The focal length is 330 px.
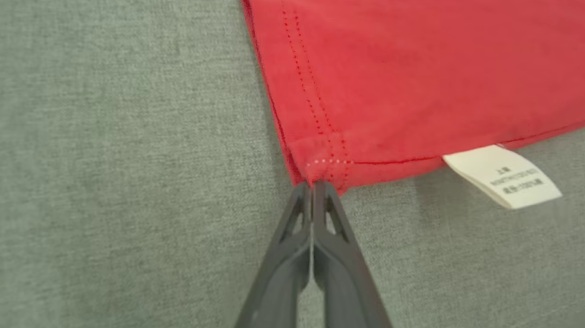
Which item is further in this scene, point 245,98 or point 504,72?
point 504,72

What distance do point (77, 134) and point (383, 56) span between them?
0.387ft

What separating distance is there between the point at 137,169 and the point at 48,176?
0.025 metres

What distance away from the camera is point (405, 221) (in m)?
0.125

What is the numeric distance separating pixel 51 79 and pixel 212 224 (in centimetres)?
7.3

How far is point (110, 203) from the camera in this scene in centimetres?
10.4

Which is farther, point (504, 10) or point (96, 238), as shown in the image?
point (504, 10)

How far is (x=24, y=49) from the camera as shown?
11.4 centimetres

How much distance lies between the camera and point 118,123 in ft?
0.365

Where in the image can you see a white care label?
(503, 176)

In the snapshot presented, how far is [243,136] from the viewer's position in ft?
0.387

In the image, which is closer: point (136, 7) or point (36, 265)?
point (36, 265)

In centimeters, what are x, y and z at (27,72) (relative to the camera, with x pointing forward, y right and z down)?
(11.2, -8.8, -3.1)

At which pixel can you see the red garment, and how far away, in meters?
(418, 59), 0.144 meters

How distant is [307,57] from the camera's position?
132 mm

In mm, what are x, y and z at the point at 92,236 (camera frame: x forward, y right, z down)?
(101, -59, 21)

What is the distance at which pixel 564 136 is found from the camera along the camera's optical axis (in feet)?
0.503

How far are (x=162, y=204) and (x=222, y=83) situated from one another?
0.156ft

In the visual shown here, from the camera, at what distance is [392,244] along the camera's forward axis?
0.123 m
